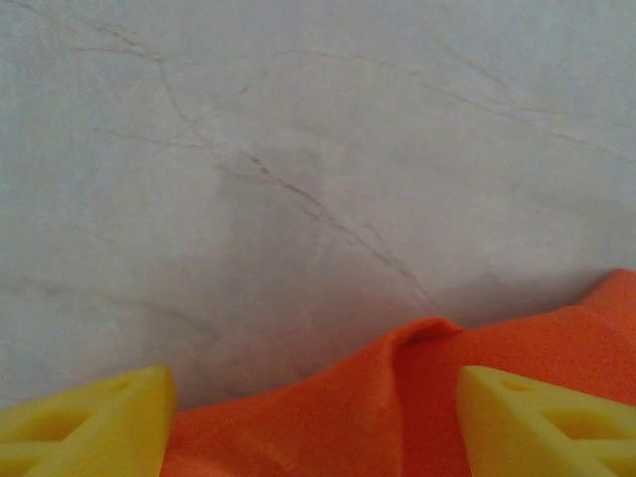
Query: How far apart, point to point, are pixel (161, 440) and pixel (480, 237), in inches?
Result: My estimate is 4.0 inches.
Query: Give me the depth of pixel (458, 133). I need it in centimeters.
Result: About 11.3 centimeters.
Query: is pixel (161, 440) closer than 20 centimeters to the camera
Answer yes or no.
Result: yes
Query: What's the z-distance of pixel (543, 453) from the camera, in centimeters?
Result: 6.1 centimeters, roughly.
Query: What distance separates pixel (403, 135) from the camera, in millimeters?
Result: Looks like 112 millimeters.
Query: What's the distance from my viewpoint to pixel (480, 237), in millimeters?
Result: It's about 118 millimeters away.
